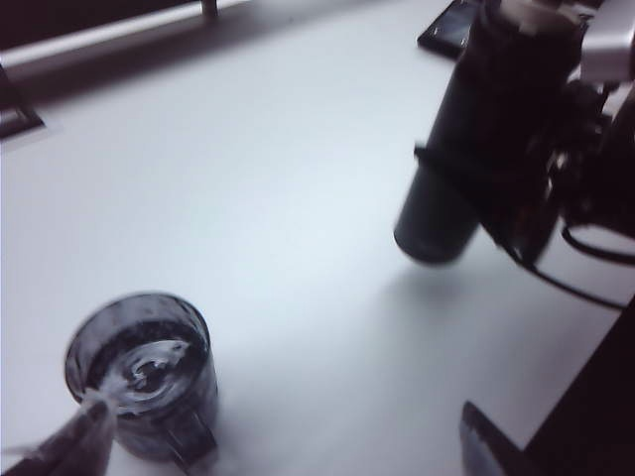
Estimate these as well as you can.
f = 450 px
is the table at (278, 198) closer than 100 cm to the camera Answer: Yep
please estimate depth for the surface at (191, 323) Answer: 28.9 cm from the camera.
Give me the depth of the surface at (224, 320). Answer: 37.7 cm or so.
